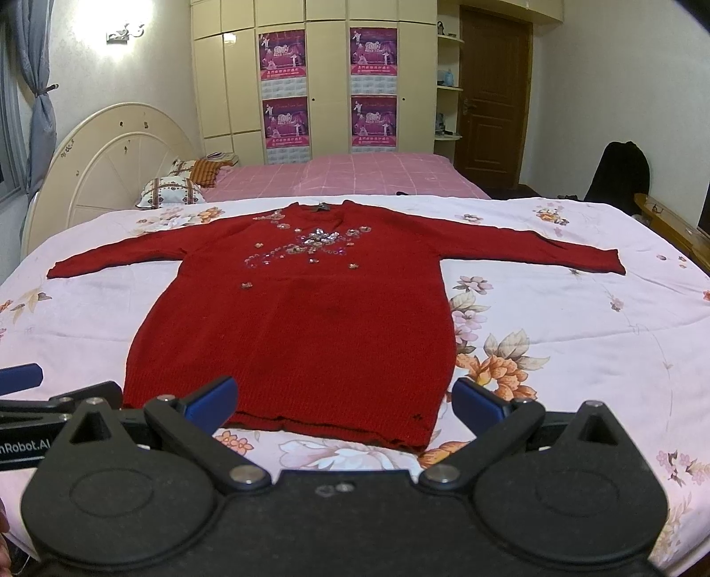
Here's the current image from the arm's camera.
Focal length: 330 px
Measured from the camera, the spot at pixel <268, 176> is 2.00 m away.
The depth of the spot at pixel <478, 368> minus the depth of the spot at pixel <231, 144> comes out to -2.20 m.
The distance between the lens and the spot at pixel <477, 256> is 0.56 m.
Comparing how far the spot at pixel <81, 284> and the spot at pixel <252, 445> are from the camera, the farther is the spot at pixel <81, 284>.
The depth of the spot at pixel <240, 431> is 0.30 m.
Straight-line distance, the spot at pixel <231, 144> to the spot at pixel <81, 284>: 2.53 m.
